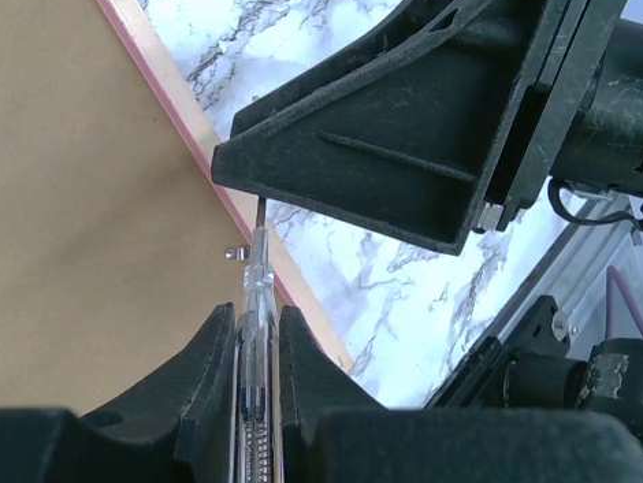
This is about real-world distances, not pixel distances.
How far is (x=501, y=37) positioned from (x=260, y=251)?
0.090 meters

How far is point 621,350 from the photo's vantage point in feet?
1.368

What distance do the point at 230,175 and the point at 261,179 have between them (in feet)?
0.033

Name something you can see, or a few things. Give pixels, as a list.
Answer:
- clear-handled screwdriver (257, 381)

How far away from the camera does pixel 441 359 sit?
0.453m

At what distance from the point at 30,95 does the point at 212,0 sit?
0.432ft

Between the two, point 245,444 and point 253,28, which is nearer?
point 245,444

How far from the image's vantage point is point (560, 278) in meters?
0.573

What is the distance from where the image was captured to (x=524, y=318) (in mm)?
528

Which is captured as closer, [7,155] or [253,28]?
[7,155]

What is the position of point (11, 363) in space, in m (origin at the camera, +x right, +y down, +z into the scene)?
(-0.145, 0.057, 0.239)

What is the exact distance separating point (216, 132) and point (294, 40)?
0.304ft

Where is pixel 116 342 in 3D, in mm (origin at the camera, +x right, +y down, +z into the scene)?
(-107, 53, 272)

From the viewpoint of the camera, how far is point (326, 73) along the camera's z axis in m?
0.210

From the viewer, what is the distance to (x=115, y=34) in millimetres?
277

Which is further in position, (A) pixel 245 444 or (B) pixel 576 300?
(B) pixel 576 300

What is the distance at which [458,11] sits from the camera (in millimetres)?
149

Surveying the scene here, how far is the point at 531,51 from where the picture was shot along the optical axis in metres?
0.148
